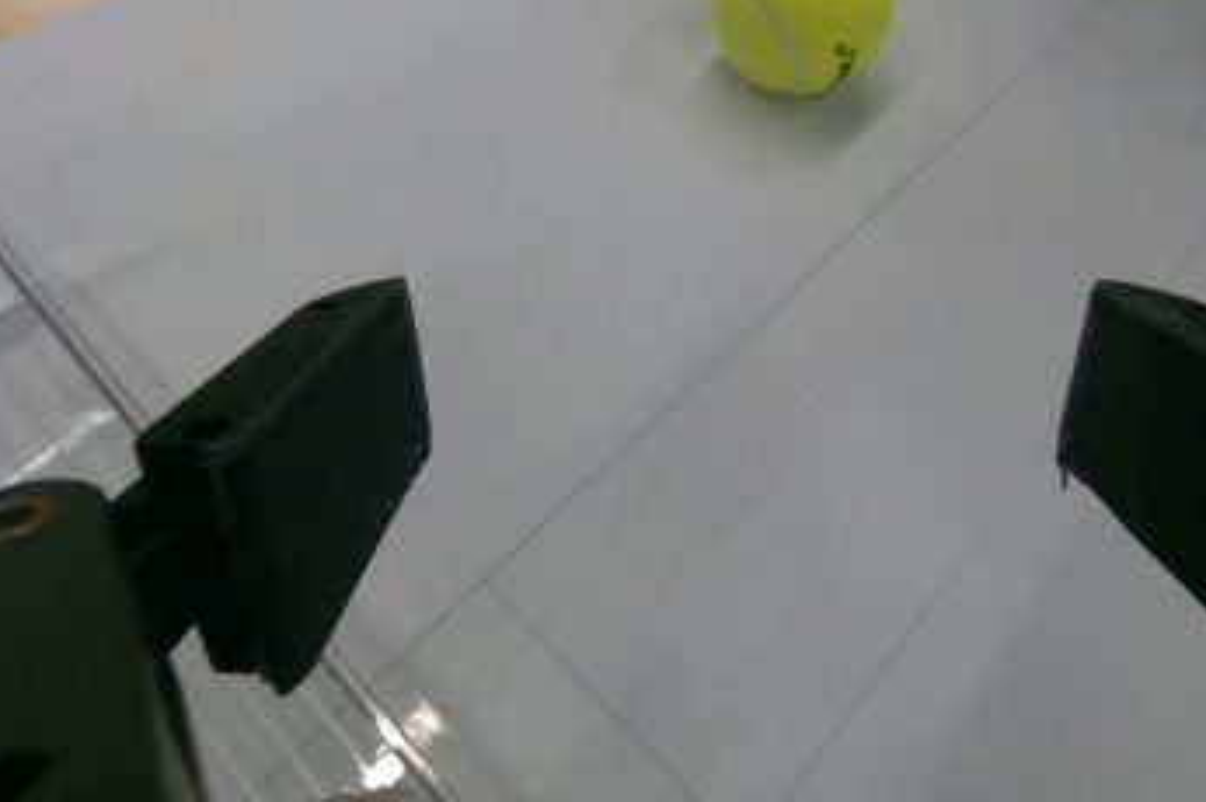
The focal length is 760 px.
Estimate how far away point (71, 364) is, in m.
0.224
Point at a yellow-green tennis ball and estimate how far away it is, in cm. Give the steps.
Pixel: (803, 15)
Opposite edges: (716, 29), (887, 29)
Span in pixels = 887 - 716 = 171 px
Real span ~ 6.0 cm
Depth = focal length * real span / span in pixels = 760 * 6.0 / 171 = 26.7 cm
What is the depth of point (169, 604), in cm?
6.4
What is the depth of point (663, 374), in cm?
23.1
